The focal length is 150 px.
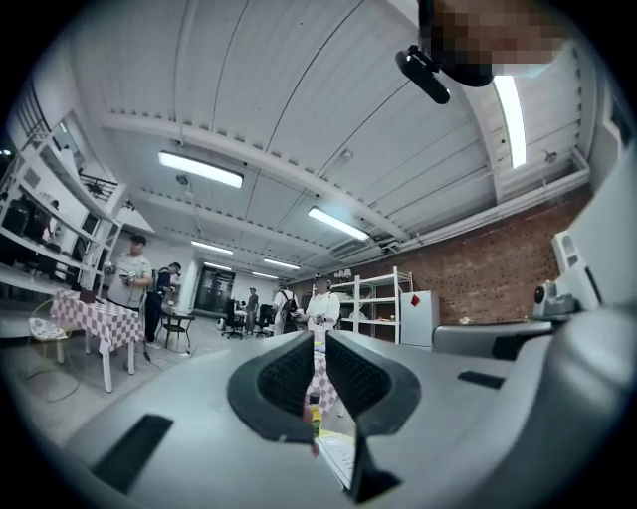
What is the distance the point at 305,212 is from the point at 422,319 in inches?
103.28

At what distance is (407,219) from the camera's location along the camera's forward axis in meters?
2.546

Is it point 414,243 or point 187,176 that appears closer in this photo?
point 187,176

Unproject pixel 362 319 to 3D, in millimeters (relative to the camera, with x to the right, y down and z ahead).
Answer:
(899, 1355, 2936)

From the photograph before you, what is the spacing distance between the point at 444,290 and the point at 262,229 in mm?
3816

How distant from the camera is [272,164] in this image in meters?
1.569

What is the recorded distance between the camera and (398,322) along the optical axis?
210.4 cm

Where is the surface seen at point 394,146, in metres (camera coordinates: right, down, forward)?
(0.838, -1.218, 1.364)

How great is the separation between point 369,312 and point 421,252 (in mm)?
1738

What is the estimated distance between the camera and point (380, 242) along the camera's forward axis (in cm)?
309.8

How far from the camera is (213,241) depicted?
4.091 meters

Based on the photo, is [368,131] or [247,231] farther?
[247,231]

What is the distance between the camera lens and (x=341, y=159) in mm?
1626

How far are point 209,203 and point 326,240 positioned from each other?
272.2cm

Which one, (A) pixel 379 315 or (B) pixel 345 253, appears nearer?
(A) pixel 379 315

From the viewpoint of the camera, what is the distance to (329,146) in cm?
147.9

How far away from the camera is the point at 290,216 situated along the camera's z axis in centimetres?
284.6
